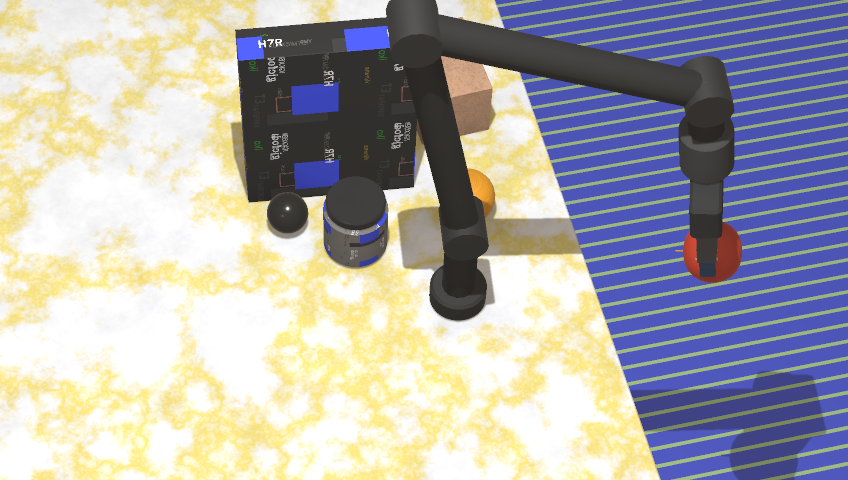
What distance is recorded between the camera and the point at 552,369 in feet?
8.41

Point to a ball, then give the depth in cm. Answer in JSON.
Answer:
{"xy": [287, 212], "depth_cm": 263.2}

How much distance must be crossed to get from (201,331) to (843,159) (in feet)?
5.24

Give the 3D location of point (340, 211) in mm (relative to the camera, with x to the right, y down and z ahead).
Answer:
(-111, -38, 2575)

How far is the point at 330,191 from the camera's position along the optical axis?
8.506 feet

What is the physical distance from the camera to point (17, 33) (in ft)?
9.39

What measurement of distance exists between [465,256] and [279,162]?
317 millimetres

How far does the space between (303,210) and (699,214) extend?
0.56 metres

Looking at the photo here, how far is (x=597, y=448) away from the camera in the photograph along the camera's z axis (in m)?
2.50

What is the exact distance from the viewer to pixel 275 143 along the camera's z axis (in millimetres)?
2600

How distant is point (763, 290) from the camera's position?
11.585 feet

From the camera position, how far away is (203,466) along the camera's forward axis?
2466mm

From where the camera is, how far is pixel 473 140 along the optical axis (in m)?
2.78

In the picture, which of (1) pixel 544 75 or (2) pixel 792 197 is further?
(2) pixel 792 197

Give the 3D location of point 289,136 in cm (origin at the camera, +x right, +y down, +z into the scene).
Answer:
(-17.9, -13.8, 259.2)

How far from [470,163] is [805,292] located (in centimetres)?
102.0

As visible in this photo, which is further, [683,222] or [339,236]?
[683,222]

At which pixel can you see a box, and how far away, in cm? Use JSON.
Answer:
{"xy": [323, 108], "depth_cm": 255.3}

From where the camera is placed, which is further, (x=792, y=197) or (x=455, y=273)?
(x=792, y=197)
